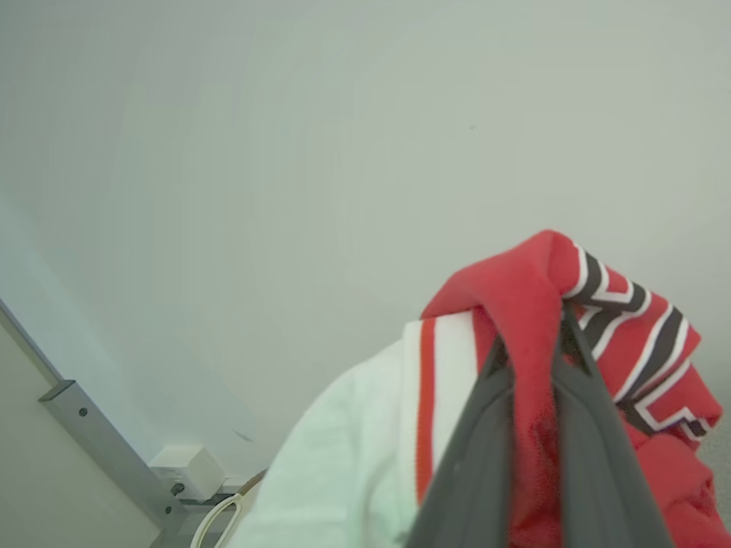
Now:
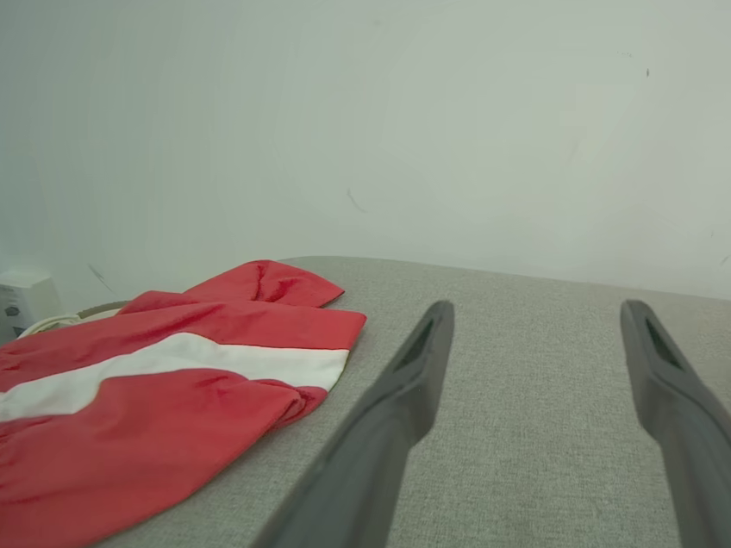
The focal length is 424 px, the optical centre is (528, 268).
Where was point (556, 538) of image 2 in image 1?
out of view
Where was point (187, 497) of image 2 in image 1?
out of view
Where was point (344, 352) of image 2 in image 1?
out of view
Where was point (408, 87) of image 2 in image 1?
[516, 191]
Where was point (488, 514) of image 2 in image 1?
out of view
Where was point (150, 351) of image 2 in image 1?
out of view
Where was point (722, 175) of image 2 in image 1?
out of view
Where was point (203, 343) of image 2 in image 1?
out of view
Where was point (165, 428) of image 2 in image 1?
out of view
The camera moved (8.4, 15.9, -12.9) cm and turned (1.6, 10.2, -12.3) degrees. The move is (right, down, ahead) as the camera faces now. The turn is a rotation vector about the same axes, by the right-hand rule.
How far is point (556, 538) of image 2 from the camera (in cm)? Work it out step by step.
Match in image 1: out of view, so can't triangulate
Estimated depth ≈ 19.1 cm
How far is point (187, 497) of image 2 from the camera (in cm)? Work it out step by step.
Match in image 1: out of view, so can't triangulate
Estimated depth ≈ 18.9 cm
